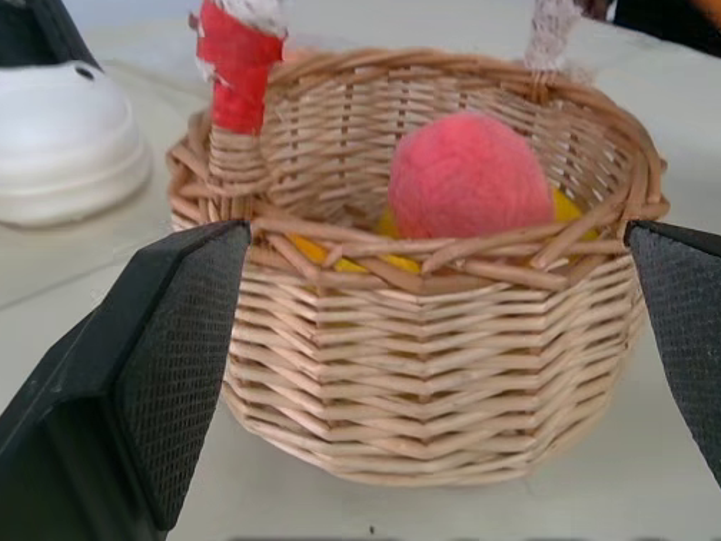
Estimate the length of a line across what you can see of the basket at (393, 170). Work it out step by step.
Physical size ≈ 16.9 cm
Edge pixels: (170, 170), (663, 170)
Size in the image = 663 − 170 = 493 px
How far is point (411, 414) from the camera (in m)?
0.17
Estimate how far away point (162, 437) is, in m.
0.07
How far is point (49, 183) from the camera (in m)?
0.30
